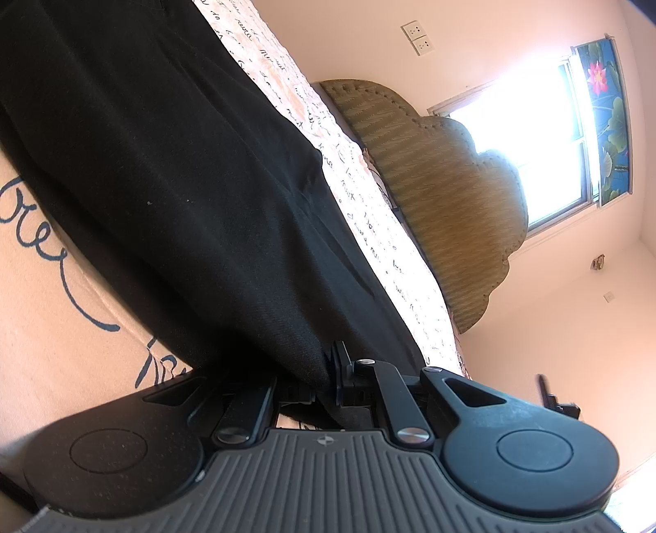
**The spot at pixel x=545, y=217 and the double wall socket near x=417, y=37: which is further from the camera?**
spot at pixel x=545, y=217

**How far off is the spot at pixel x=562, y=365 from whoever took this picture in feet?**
5.6

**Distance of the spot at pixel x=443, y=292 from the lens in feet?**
7.1

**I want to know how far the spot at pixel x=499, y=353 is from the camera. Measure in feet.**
7.1

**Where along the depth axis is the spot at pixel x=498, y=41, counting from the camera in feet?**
3.4

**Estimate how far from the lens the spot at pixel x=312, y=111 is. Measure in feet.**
1.6

